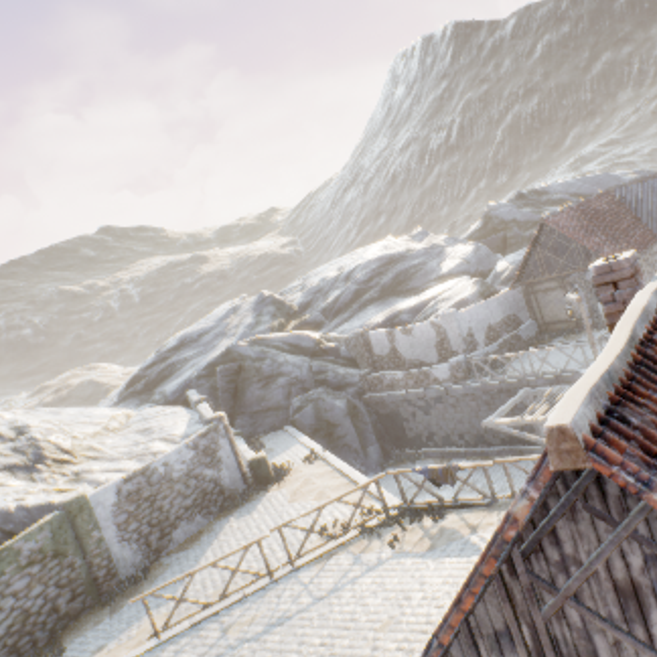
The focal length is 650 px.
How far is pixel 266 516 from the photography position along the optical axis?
75.6 ft

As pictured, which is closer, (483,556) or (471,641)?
(483,556)

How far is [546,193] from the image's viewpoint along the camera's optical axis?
49875mm

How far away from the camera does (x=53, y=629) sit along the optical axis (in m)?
20.5

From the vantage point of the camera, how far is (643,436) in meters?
4.48

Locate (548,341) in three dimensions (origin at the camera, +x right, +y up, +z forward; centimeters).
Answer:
(1073, -62, 3021)

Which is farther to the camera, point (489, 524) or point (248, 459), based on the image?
point (248, 459)

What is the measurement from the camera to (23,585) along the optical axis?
2013cm

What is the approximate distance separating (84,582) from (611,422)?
20227 millimetres

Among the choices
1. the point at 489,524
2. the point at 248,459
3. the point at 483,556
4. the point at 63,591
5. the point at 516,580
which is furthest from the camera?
the point at 248,459

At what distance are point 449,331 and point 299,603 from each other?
1666cm

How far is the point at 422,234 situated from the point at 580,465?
1861 inches

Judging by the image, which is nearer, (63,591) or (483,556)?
(483,556)

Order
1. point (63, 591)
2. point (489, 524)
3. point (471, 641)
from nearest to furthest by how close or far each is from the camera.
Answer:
point (471, 641) → point (489, 524) → point (63, 591)

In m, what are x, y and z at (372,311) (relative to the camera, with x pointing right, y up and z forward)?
(3.11, 1.22, 42.59)

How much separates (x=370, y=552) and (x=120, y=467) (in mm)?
14327

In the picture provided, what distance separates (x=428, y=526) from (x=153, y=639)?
7.30 metres

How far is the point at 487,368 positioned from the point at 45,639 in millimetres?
17908

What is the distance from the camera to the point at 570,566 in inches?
208

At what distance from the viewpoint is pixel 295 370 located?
3502 centimetres

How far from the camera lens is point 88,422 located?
36.7 metres

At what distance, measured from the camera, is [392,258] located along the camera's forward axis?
46.8 meters

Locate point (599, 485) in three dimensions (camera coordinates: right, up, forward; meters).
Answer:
(2.13, -1.23, 4.92)
